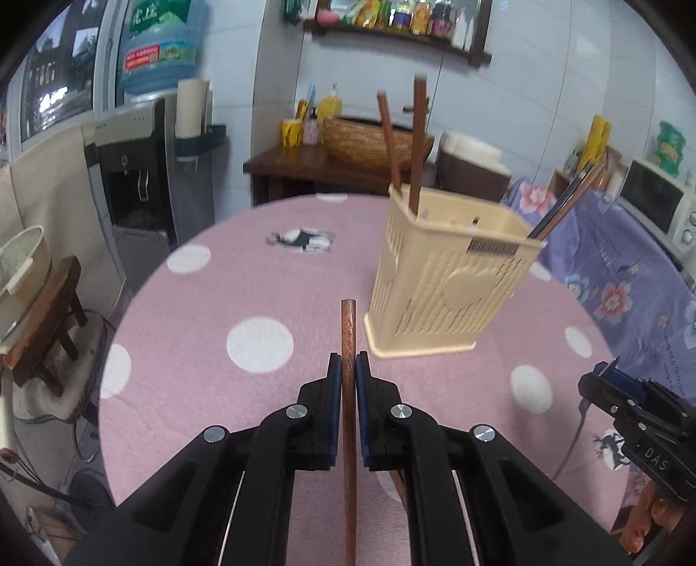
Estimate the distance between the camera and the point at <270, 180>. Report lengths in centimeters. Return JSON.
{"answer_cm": 78.2}
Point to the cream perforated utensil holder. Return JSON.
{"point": [444, 283]}
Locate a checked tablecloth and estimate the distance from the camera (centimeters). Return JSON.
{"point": null, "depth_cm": null}
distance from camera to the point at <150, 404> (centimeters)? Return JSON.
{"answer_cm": 18.4}
